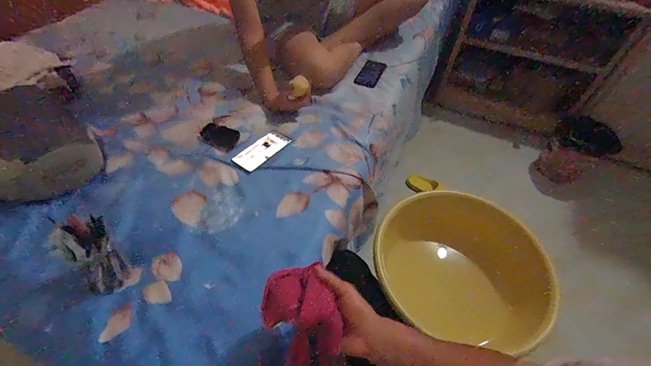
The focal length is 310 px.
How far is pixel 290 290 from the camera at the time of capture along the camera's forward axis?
1.543ft

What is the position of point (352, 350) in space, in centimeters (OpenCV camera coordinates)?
(3.6, 22.8, 42.5)

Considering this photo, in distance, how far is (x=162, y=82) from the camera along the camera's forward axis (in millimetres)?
1065

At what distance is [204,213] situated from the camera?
70.0 centimetres

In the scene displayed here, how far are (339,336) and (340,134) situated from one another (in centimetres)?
58.2

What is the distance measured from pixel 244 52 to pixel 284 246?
0.715 meters

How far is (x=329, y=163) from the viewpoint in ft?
2.714

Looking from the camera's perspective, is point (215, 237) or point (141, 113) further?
point (141, 113)

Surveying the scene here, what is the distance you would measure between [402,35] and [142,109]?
3.203 feet

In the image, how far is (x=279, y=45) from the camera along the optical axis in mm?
1060

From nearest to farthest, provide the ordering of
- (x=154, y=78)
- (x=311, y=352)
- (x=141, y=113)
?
(x=311, y=352), (x=141, y=113), (x=154, y=78)

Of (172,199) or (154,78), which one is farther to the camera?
(154,78)

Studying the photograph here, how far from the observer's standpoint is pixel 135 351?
50.5 centimetres

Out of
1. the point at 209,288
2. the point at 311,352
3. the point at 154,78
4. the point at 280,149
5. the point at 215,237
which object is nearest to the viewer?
the point at 311,352

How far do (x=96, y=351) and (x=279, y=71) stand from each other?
88.2cm

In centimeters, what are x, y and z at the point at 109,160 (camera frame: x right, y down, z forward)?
(-55.3, -5.8, 80.1)

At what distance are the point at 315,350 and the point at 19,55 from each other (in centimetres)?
120.9

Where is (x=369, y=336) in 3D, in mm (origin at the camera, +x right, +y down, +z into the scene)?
(61, 212, 432)

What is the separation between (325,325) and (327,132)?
1.917 feet

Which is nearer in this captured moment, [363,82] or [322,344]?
[322,344]

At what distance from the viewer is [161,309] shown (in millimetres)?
560

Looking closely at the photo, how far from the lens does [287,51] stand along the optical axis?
3.486ft

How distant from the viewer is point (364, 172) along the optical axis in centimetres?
84.7
